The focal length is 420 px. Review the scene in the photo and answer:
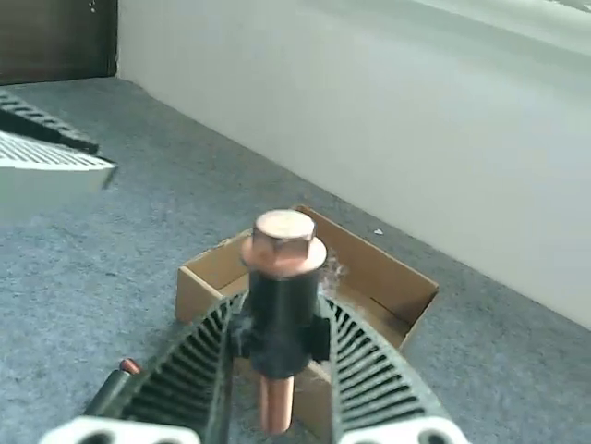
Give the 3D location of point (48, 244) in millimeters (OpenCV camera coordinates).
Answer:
(-220, 19, 357)

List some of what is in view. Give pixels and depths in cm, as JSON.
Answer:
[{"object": "dark sleeve", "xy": [280, 319], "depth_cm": 10.4}, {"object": "copper bolt", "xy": [283, 241], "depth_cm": 9.7}]

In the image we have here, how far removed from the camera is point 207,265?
1.060 ft

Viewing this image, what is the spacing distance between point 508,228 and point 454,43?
0.658ft

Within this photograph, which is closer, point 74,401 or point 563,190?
point 74,401

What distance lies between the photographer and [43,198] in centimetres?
11.8

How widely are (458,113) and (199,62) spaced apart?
0.382 m

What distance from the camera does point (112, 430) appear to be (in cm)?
7.0

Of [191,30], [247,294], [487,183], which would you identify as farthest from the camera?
[191,30]

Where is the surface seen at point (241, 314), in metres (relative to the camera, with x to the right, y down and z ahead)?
(-0.017, 0.024, 0.109)

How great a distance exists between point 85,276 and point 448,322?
322 millimetres

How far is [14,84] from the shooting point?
62.1cm

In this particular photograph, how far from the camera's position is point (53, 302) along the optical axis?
12.13 inches

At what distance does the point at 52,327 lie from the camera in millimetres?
290

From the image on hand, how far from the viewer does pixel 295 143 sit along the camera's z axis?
22.33 inches

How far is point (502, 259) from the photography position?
46.5 centimetres

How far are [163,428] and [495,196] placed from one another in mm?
442

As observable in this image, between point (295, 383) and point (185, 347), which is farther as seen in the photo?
point (295, 383)
